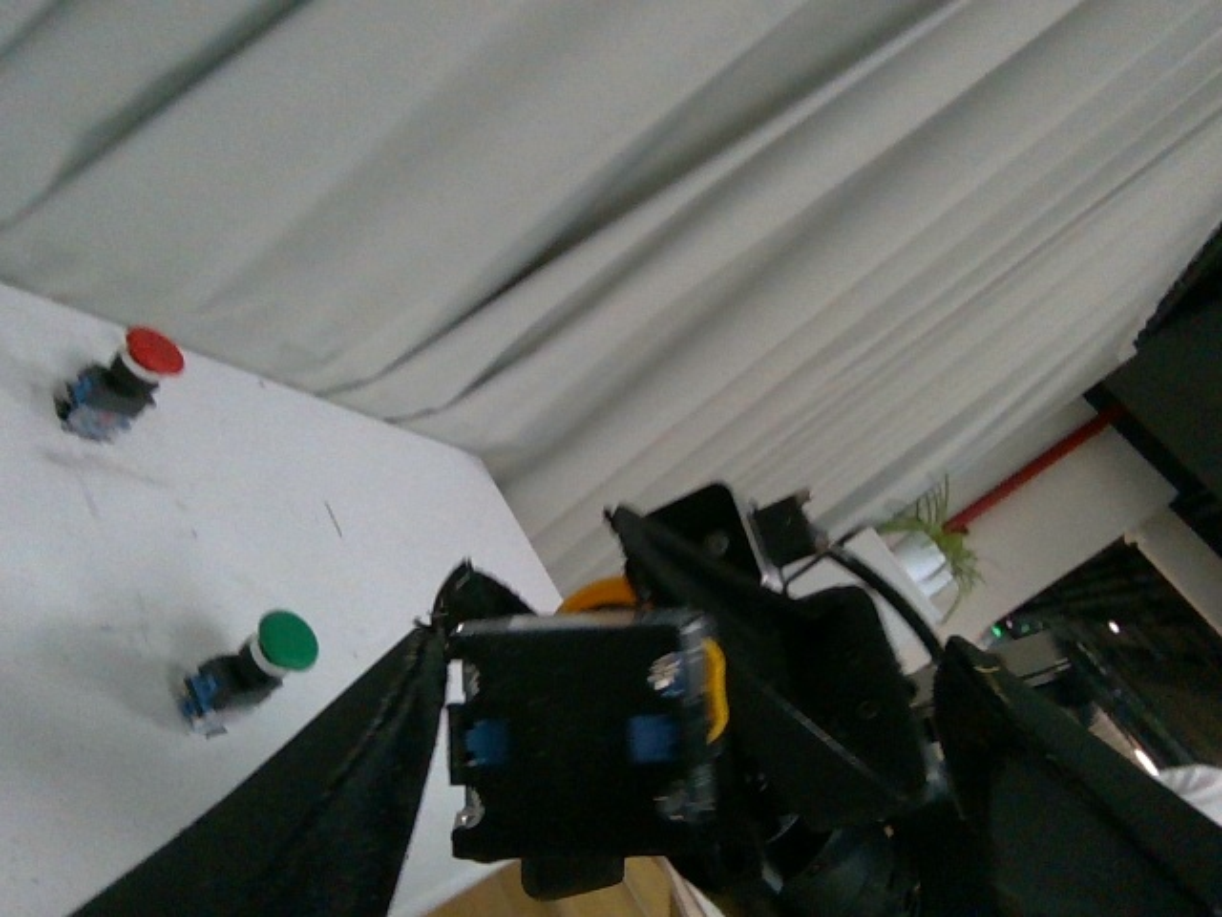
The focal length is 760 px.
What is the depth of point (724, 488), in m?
0.233
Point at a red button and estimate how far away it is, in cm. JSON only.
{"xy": [121, 379], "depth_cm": 46.7}
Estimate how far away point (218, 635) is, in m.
0.468
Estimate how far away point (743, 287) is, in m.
0.951
